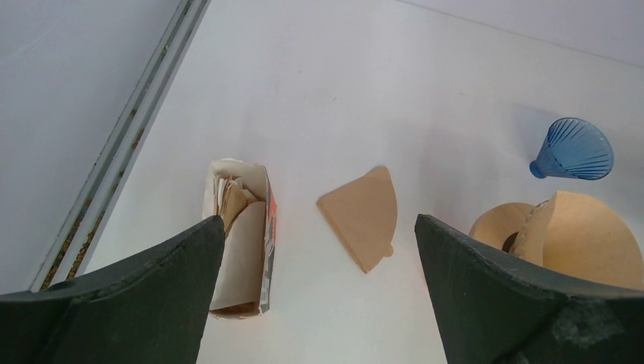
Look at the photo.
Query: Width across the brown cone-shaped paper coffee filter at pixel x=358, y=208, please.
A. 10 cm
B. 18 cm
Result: A. 10 cm
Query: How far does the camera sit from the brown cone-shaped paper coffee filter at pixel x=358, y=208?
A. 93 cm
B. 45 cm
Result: B. 45 cm
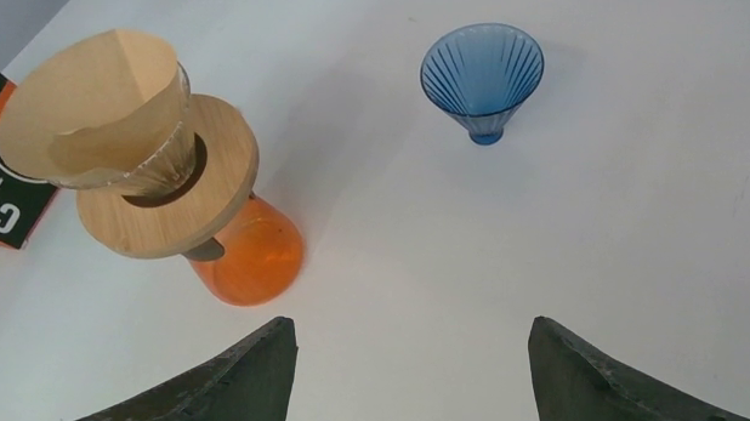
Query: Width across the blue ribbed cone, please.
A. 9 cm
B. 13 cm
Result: A. 9 cm
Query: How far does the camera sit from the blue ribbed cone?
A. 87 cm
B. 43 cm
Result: B. 43 cm
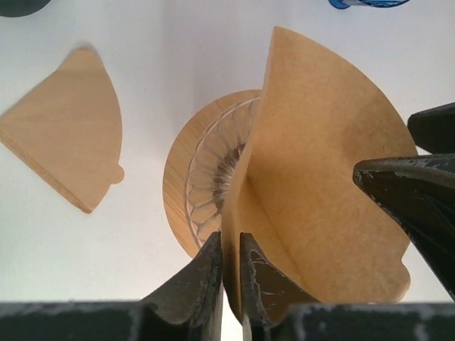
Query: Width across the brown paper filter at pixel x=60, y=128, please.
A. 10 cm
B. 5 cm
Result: A. 10 cm
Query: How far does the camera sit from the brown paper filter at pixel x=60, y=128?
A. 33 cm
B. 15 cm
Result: A. 33 cm
